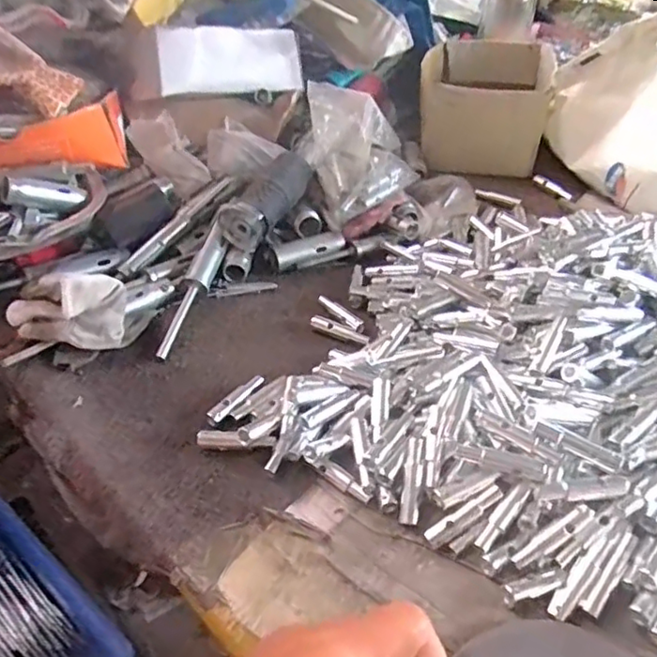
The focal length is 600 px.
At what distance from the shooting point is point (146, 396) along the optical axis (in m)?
0.433

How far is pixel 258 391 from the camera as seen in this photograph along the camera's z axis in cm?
43.0

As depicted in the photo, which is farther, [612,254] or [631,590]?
[612,254]

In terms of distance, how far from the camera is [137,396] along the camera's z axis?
0.433 meters

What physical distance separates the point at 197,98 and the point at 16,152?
18.9 centimetres

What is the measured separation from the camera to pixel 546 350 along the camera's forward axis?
41.6 centimetres

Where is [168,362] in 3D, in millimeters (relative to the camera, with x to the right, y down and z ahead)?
(-122, 26, 457)

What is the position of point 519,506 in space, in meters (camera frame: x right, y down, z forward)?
(0.110, 0.102, 0.344)

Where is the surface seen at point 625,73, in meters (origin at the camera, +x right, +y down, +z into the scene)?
(0.291, -0.249, 0.586)

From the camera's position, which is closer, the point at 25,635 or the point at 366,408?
the point at 366,408

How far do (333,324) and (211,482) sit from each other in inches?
6.56

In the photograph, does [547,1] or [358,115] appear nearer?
[358,115]

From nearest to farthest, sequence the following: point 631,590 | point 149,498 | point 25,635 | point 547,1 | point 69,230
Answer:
point 631,590, point 149,498, point 69,230, point 25,635, point 547,1

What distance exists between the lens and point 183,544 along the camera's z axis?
34.5cm

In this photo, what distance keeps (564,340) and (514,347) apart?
0.037 m

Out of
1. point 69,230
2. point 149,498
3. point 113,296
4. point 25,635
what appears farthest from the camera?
point 25,635

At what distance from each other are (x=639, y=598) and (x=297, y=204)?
1.376 ft

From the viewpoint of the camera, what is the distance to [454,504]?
1.133ft

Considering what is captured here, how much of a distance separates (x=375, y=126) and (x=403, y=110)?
154mm

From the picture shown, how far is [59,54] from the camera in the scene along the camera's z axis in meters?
0.640

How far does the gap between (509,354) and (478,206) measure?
0.227 meters

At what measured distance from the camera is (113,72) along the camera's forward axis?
0.643 meters

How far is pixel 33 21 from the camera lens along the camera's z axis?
0.611 metres
